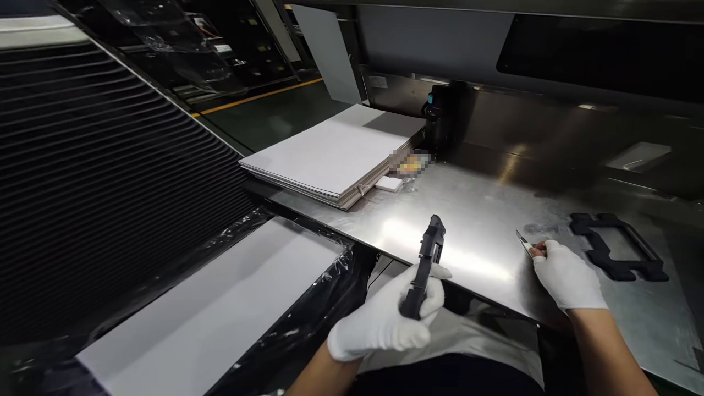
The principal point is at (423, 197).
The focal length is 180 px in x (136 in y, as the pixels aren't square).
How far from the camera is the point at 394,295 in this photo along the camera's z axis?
0.21 meters

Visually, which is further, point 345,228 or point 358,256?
point 358,256

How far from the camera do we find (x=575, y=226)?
0.43 m

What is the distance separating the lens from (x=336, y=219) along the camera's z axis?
0.44 meters

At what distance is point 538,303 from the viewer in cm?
32.7

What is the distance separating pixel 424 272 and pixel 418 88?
0.70 metres

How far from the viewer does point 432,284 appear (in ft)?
0.76

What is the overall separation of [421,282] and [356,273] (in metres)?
0.32

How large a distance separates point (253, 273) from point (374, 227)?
0.35m

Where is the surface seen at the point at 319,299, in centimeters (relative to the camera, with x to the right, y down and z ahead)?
(-23.4, 30.5, 40.2)

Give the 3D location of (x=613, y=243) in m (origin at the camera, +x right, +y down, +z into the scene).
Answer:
(0.409, 0.135, 0.386)

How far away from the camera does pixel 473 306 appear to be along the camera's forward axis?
507 mm

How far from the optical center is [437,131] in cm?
59.6

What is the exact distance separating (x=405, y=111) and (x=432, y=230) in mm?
687

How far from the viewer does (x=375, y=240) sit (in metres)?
0.41

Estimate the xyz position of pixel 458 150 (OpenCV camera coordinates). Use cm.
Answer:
(13.2, -22.9, 67.2)

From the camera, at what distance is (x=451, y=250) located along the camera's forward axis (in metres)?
0.39

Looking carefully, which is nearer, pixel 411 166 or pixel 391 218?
pixel 391 218

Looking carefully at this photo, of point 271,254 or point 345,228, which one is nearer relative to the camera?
point 345,228

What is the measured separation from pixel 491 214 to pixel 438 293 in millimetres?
296

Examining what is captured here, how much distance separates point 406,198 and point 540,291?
381 mm
